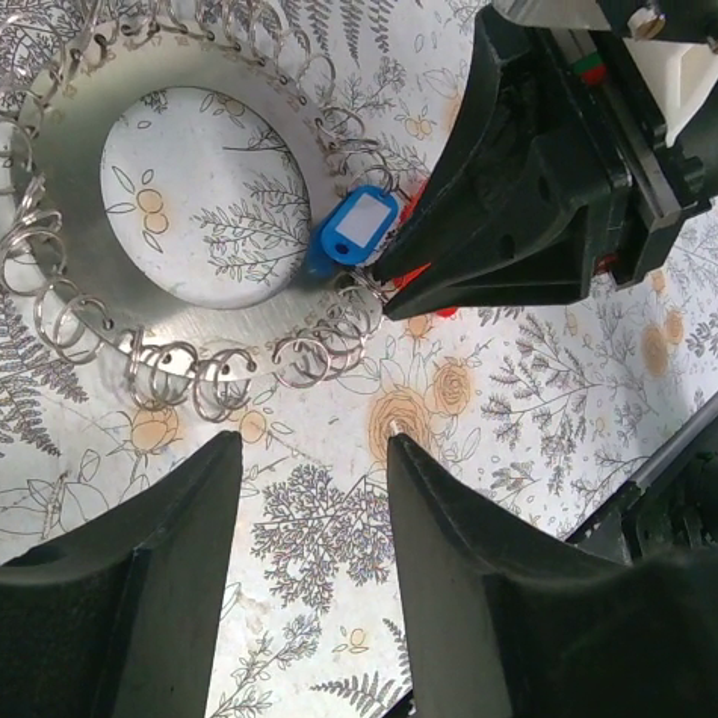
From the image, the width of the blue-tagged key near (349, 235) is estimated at 0.023 m.
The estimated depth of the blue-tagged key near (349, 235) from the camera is 0.249 m.
